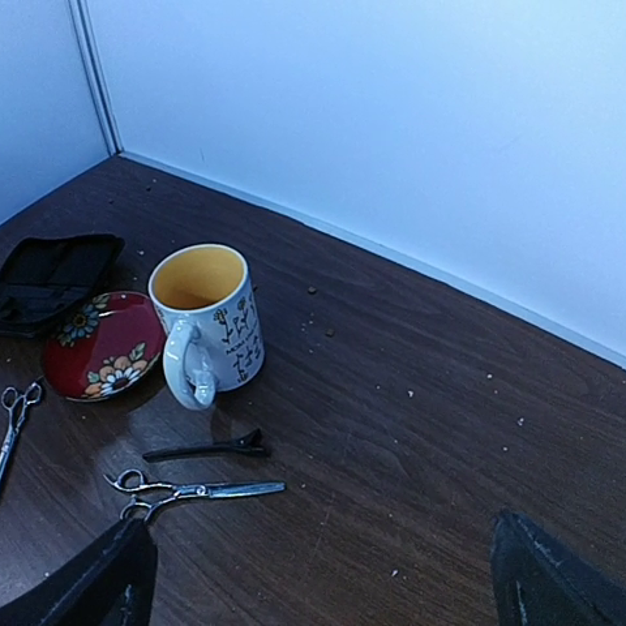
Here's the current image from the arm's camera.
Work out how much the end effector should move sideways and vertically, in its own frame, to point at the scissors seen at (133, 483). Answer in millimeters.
168 left, 200 down
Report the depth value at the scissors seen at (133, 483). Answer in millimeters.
358
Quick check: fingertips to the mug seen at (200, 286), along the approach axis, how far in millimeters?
319
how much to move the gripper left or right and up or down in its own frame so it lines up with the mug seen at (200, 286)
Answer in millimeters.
111 left, 55 down
